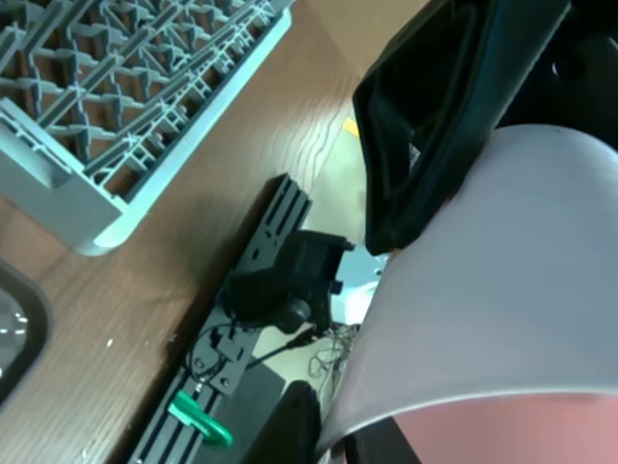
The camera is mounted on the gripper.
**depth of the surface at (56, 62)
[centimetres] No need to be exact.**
45 centimetres, roughly.

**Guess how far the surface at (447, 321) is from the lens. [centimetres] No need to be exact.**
Somewhere near 7 centimetres.

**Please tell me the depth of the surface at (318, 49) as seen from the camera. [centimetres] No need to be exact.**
81 centimetres from the camera.

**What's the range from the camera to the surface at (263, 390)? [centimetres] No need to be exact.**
Looks like 53 centimetres.

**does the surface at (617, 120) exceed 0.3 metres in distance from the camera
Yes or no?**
no

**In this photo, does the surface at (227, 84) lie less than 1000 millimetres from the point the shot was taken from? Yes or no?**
yes

